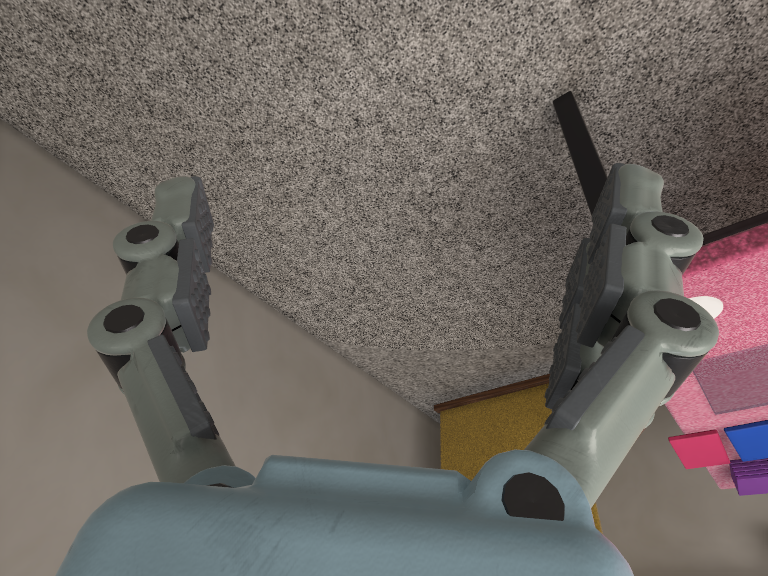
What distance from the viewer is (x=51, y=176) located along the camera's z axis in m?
1.530

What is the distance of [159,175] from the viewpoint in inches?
62.79

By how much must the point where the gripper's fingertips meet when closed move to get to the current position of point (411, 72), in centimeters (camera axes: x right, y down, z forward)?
(7.3, -57.4, 111.9)

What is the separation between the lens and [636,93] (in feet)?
4.142

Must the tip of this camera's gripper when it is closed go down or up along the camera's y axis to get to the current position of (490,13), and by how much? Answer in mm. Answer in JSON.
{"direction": "up", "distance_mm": 663}

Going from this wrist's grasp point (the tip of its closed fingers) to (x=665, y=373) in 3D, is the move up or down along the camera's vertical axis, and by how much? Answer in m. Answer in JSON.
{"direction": "down", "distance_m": 0.038}

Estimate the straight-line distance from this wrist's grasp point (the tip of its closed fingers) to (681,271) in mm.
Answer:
78

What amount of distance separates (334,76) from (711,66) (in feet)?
3.292

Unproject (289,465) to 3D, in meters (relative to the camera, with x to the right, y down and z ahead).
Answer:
(-0.013, 0.024, 0.062)

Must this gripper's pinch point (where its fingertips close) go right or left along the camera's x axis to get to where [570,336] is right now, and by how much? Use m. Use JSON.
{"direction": "right", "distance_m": 0.043}

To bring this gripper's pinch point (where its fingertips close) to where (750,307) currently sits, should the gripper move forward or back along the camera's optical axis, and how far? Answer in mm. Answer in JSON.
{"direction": "forward", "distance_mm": 638}

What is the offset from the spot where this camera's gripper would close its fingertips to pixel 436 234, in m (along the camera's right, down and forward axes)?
(0.194, -0.178, 1.567)

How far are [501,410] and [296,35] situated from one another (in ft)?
6.124

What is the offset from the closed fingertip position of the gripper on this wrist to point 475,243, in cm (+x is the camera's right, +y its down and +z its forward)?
(34.4, -14.6, 158.7)

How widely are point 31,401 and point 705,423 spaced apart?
1766mm

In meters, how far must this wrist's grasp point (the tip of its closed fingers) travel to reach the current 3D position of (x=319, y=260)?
1.744

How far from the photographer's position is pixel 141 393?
87mm

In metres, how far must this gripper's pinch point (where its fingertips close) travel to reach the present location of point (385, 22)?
1.221

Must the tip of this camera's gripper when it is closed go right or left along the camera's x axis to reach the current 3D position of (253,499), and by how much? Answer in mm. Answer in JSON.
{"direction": "left", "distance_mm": 19}

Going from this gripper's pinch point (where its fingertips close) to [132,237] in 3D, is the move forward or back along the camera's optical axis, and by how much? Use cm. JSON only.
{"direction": "back", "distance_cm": 2.9}
